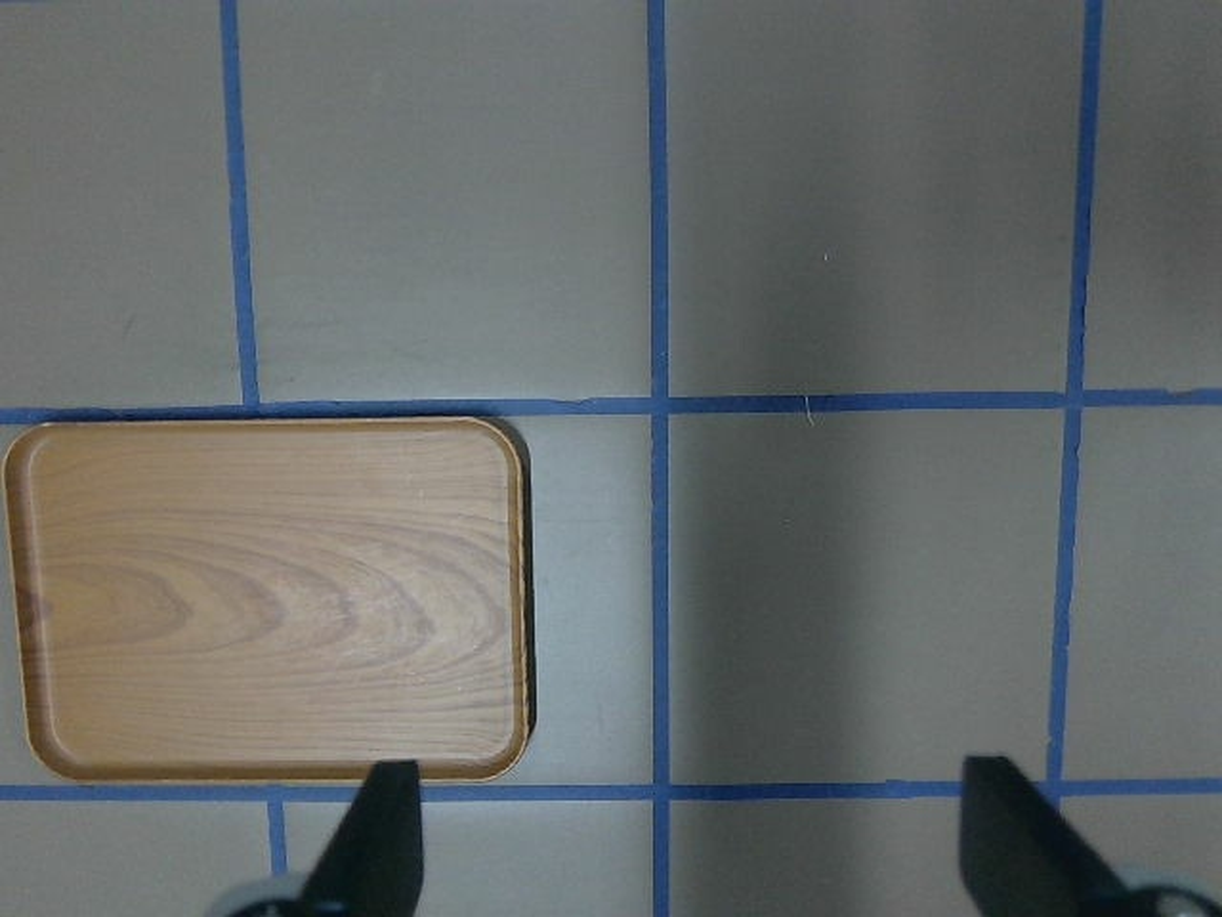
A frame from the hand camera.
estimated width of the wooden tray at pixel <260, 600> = 0.311m
